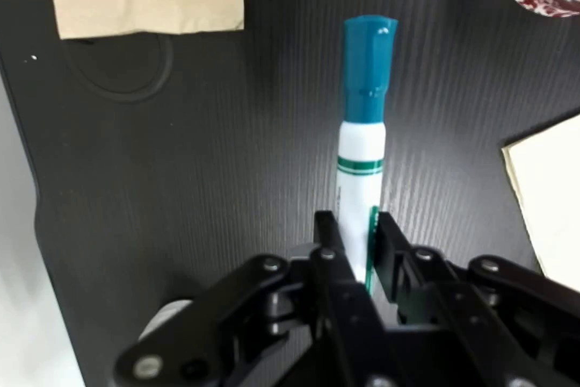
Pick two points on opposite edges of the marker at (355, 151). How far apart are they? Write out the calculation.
Physical size: about 1.7 cm
Edge pixels: (338, 150), (384, 154)
Size in the image = sqrt((384 - 338)^2 + (154 - 150)^2) = 46 px
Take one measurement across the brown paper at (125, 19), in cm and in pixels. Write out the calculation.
Physical size: about 10.8 cm
Edge pixels: (56, 19), (243, 19)
Size in the image = 243 - 56 = 187 px
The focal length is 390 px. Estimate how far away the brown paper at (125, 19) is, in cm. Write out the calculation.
Depth = focal length * physical size / size in the image = 390 * 10.8 / 187 = 22.5 cm
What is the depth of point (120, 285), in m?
0.342
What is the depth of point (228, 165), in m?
0.284
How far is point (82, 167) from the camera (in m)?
0.286
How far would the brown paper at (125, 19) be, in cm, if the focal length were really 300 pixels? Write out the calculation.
Depth = focal length * physical size / size in the image = 300 * 10.8 / 187 = 17.3 cm
